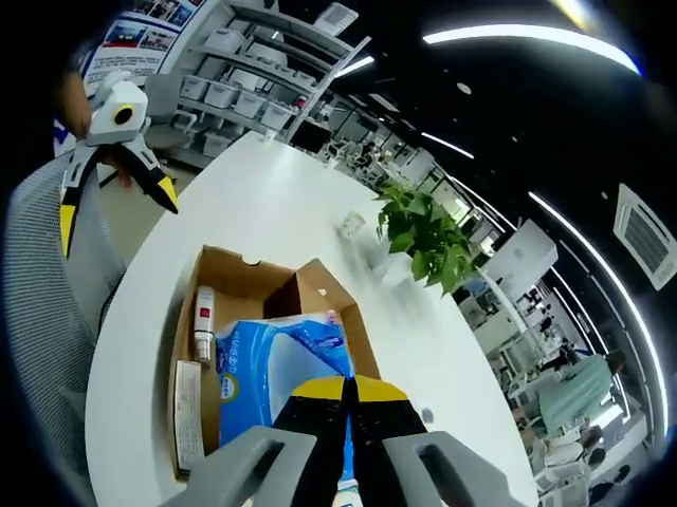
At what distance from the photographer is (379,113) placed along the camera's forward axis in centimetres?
524.4

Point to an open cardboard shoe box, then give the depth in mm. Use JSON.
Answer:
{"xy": [188, 337], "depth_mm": 237}

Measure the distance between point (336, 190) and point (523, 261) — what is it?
16.841 ft

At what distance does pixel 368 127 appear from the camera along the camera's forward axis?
556.4 centimetres

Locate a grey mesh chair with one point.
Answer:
(42, 307)

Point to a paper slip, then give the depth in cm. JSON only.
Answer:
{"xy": [187, 413], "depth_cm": 13.5}

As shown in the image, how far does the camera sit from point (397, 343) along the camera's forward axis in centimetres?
52.5

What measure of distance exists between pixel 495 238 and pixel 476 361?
5665mm

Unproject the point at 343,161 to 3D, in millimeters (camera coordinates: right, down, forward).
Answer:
(-171, -2931, 5362)

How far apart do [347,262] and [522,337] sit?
2.977 m

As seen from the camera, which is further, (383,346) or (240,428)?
(383,346)

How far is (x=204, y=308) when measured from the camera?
0.259m

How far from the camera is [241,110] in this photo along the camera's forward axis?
5.120 feet

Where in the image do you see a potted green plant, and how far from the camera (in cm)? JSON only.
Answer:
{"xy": [423, 233], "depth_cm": 58.0}

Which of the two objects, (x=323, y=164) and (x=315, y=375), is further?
(x=323, y=164)

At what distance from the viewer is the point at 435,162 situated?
18.693ft

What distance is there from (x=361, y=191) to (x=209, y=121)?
2.207 m

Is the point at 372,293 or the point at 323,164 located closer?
the point at 372,293

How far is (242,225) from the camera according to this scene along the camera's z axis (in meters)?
0.483

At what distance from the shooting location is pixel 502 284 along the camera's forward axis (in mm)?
4396

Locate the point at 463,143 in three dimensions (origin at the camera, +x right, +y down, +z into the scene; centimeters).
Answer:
(270.5, -308.0, 416.2)

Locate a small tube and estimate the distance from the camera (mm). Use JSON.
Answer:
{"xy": [199, 318], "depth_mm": 245}
